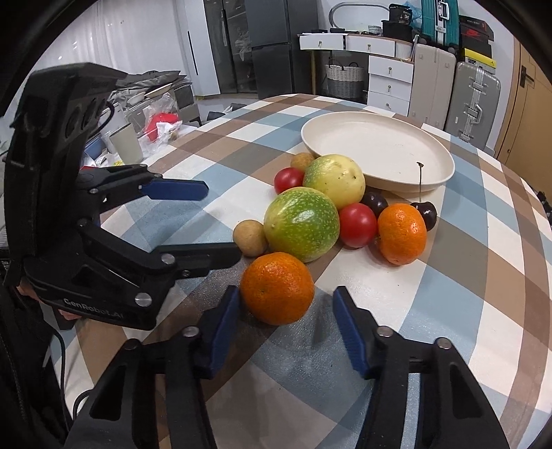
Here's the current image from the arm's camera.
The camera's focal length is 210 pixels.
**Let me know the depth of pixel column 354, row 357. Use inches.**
About 3.0 in.

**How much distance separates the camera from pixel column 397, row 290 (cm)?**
Close to 14.3 cm.

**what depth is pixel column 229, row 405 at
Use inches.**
Around 4.0 in.

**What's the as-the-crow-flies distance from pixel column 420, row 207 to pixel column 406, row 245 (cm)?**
Just about 6.0 cm.

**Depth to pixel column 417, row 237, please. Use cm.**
The depth is 13.1 cm.

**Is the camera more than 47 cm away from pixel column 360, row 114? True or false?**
False.

